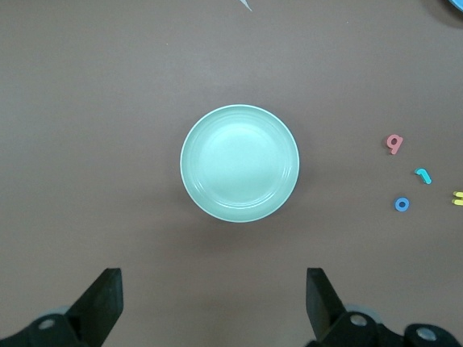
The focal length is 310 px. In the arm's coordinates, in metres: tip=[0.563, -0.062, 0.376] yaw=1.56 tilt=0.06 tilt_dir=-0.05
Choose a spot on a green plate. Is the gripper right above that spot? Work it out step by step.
Green plate: pixel (239, 163)
Where the gripper would land: (229, 160)
Offset right in the picture ≈ 0.017 m
Offset up in the picture ≈ -0.005 m
Picture right, in the arm's axes = (cos(yaw), sin(yaw)) = (cos(1.56), sin(1.56)) = (0.011, 1.000)
Picture up, in the arm's axes = (-sin(yaw), cos(yaw)) = (-1.000, 0.011)
Move = offset right × picture right + offset up × picture up = 0.017 × (0.011, 1.000) + (-0.005) × (-1.000, 0.011) = (0.005, 0.017) m
Goal = tip + move = (0.563, -0.062) + (0.005, 0.017) = (0.568, -0.045) m
Length of the move = √(0.005² + 0.017²) = 0.018 m
Lined up (within 0.02 m)? 0.018 < 0.02, so yes
